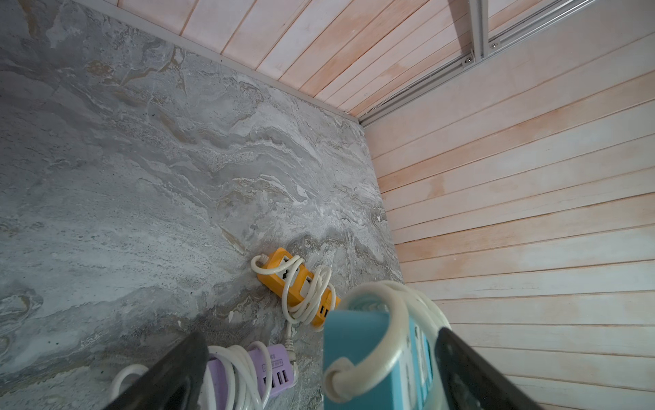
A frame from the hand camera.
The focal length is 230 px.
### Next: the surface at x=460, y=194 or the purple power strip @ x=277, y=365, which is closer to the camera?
The purple power strip @ x=277, y=365.

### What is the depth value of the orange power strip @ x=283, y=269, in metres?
Roughly 0.343 metres.

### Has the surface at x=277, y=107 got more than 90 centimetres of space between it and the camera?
No.

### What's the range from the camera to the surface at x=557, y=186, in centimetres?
Roughly 58.8 centimetres.

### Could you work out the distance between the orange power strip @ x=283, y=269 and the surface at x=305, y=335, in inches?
Roughly 5.1 inches.

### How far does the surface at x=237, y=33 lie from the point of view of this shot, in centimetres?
Roughly 38.9 centimetres.

